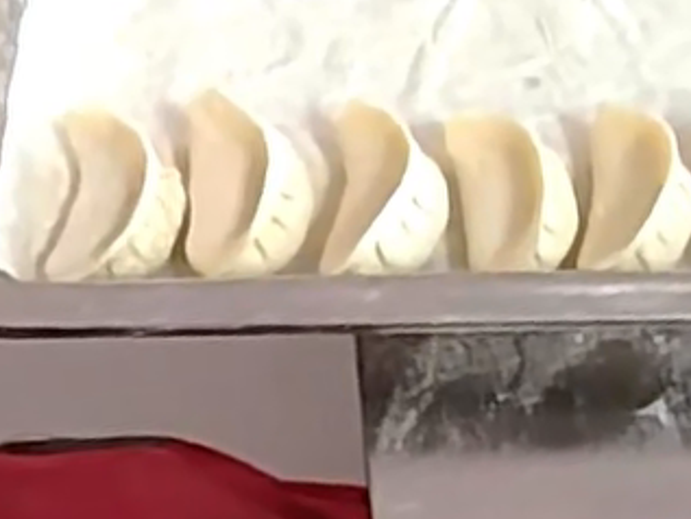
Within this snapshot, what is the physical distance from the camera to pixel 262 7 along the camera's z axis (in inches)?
15.18

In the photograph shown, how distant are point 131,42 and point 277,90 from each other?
0.154 ft

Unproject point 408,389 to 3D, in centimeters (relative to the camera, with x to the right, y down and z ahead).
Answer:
(1.7, 3.4, 33.0)

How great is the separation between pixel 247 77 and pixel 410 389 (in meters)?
0.109

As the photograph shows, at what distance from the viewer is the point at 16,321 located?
296mm

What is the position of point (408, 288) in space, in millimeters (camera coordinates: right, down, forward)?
(15, 7, 289)

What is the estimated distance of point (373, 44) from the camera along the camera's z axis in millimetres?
377

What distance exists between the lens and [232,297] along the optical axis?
291 millimetres

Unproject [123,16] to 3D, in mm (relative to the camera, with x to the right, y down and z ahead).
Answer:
(-66, -73, 386)

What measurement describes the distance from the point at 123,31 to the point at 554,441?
0.177 meters

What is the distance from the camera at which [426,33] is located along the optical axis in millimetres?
375

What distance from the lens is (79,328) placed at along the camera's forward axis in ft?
0.964

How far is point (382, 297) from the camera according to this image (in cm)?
28.9

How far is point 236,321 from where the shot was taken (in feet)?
0.956

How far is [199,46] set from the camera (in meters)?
0.380
